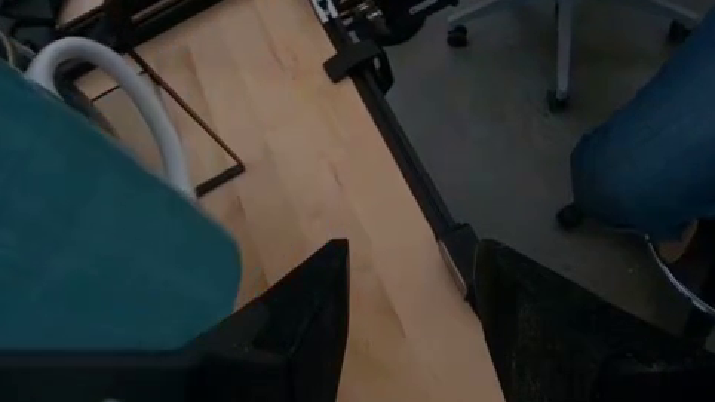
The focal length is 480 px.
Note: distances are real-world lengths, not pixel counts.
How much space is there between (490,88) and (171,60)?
1.06 metres

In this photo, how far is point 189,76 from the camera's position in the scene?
21.67 inches

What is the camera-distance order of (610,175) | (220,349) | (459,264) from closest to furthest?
(220,349)
(459,264)
(610,175)

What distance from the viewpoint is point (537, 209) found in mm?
1247

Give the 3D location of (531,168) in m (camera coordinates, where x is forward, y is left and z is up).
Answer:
(1.291, -0.478, 0.089)

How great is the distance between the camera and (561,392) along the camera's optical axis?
2.74 inches

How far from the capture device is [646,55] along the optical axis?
1.32 m

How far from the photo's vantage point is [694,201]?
1.764ft

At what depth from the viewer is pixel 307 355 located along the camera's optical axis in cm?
6.7

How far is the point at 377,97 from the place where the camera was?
0.48 metres

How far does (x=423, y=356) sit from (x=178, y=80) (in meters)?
0.40

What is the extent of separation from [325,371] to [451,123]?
1377mm

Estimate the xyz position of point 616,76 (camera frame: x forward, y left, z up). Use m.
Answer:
(1.324, -0.741, 0.356)

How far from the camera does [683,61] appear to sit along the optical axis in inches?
20.73

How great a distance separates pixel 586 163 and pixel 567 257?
655 mm

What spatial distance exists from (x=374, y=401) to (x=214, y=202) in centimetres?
24.1

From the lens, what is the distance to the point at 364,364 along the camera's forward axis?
39.1 cm

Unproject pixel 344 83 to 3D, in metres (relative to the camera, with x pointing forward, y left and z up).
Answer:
(0.495, 0.013, 0.122)

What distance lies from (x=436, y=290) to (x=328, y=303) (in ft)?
1.09

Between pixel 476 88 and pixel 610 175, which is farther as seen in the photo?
pixel 476 88

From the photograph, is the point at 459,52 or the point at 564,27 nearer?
the point at 564,27

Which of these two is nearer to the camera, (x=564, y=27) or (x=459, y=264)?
(x=459, y=264)

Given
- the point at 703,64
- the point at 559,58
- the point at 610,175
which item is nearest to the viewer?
the point at 703,64
